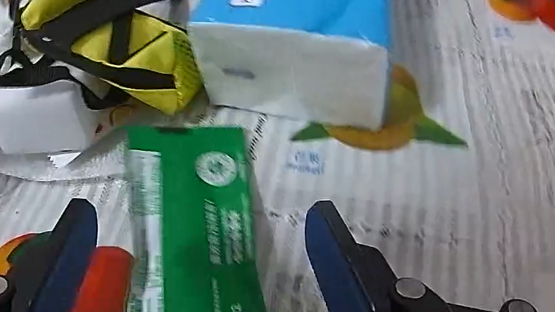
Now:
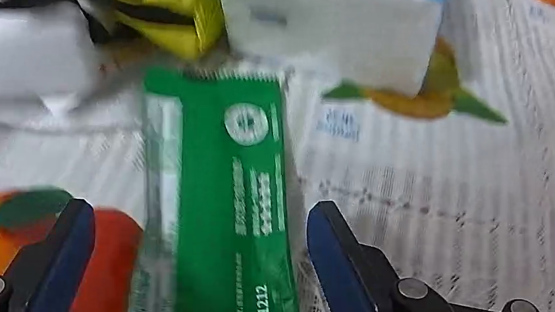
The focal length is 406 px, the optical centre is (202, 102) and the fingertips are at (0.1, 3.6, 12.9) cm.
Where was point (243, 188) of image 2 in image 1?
[216, 224]
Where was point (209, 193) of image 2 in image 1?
[187, 230]
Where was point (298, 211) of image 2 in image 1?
[269, 241]
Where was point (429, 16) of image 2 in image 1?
[378, 61]
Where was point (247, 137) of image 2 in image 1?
[217, 180]
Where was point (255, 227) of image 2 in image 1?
[228, 257]
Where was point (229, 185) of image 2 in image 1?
[203, 223]
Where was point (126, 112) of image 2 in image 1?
[120, 163]
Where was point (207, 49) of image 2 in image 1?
[189, 102]
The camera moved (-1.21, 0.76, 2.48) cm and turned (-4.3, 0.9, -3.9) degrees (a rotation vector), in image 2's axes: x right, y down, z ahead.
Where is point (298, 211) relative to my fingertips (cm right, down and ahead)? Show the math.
In image 1: (269, 241)
Lens distortion: small
Corrected for the turn = (269, 241) rotated by (4.3, -0.9, 3.9) degrees = (253, 211)
Shift in x = 253 - 298 = -45 px
Pixels from centre = 253 - 202 = 51 px
Depth = (focal length · move right - pixels from centre · move ahead) / shift = (406 · (-1.21) - 51 · 2.48) / (-45) = (-491.26 - 126.48) / (-45) = -617.74 / (-45) = 13.7 cm
Right of the camera ≈ 3.4 cm
Down from the camera ≈ 3.8 cm
Offset = (right, down, depth) - fingertips = (3.4, 3.8, 13.7) - (0.1, 3.6, 12.9) = (3.3, 0.2, 0.8) cm
Between the fingers? maybe
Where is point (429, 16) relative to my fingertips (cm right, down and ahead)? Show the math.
In image 1: (378, 61)
Lens distortion: too large to triangulate
Estimated depth ≈ 12.7 cm
Right of the camera ≈ 8.2 cm
Down from the camera ≈ -3.1 cm
Offset = (right, down, depth) - fingertips = (8.2, -3.1, 12.7) - (0.1, 3.6, 12.9) = (8.1, -6.7, -0.2) cm
Between the fingers? no
